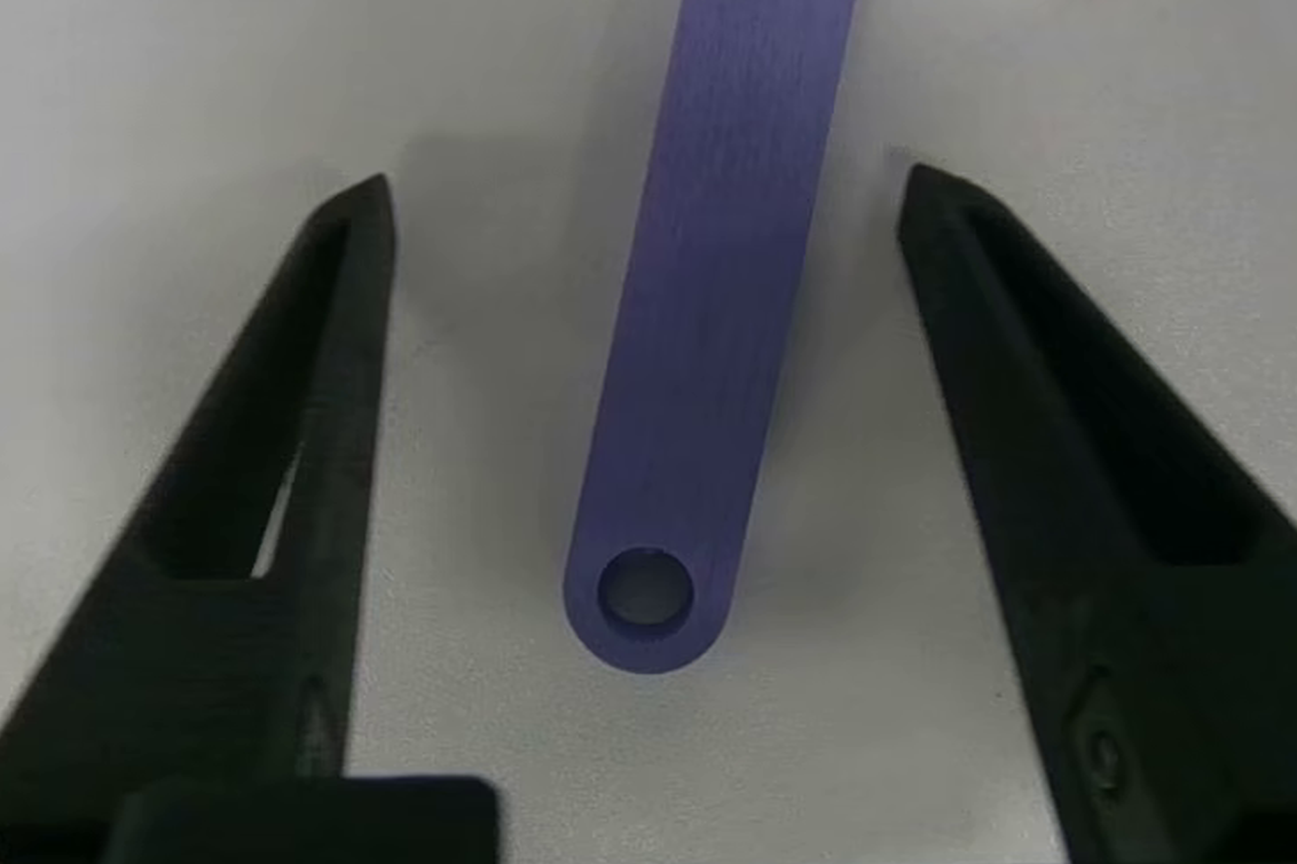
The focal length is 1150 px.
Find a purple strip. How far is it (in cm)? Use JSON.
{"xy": [724, 219], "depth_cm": 12.1}
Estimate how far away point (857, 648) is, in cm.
12.6
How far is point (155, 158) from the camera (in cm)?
13.1
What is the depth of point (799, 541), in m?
0.127
